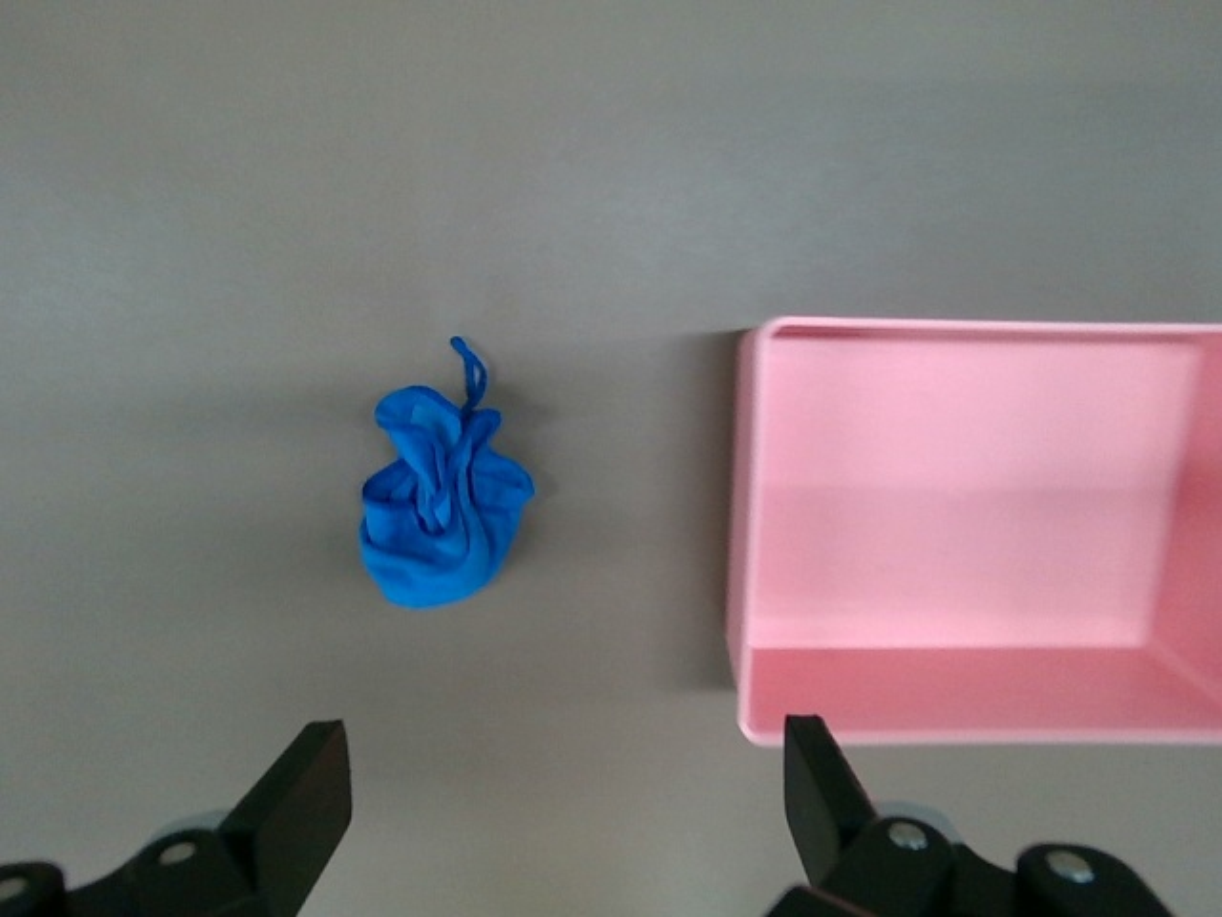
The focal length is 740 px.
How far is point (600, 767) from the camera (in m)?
0.54
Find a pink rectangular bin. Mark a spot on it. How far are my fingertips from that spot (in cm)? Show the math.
Where the fingertips would meet: pixel (567, 730), depth ≈ 16.4 cm
Pink rectangular bin: pixel (978, 524), depth ≈ 50.0 cm
Forward = object depth - fingertip depth = 50.0 - 16.4 = 33.6 cm
Right of the fingertips ≈ 25.7 cm
Down from the fingertips ≈ -1.7 cm
Distance = sqrt(forward^2 + right^2 + down^2) = sqrt(33.6^2 + 25.7^2 + (-1.7)^2) = 42.3 cm
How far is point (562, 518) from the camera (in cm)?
49.6
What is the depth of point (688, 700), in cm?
52.7
